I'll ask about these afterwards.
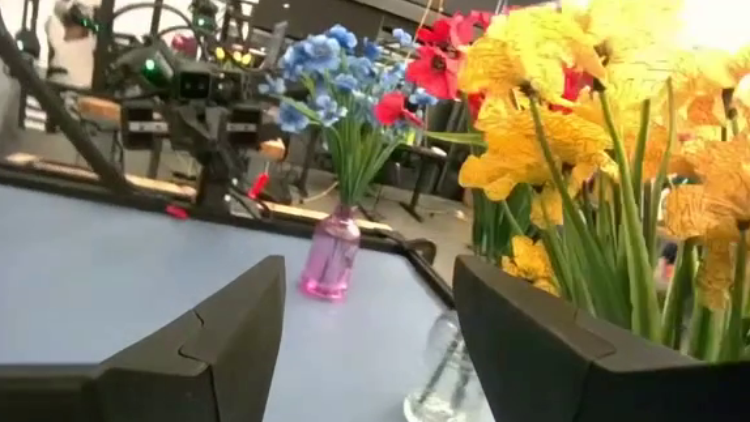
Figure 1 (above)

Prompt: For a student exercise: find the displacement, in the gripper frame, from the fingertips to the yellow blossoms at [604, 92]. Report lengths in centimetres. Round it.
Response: Right by 7 cm, up by 4 cm, forward by 4 cm

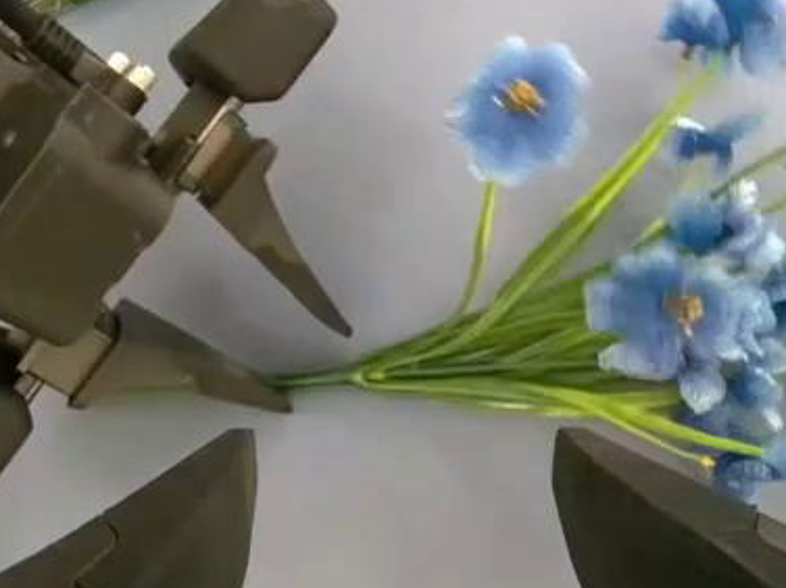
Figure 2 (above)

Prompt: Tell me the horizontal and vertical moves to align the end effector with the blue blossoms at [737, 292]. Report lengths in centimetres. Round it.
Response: Right by 10 cm, up by 0 cm

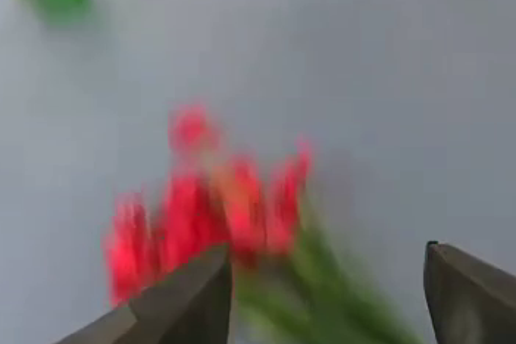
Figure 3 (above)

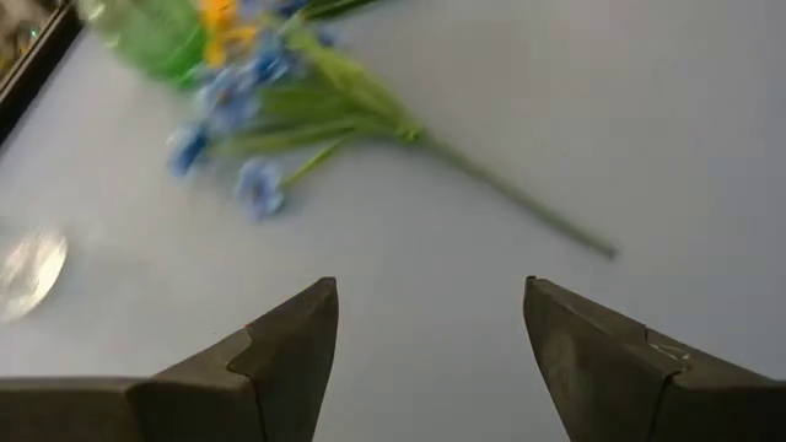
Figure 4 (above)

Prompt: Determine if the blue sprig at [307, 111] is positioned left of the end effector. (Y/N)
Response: Y

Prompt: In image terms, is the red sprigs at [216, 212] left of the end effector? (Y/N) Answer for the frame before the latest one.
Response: Y

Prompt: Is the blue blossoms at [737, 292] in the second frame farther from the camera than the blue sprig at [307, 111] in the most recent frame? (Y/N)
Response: N

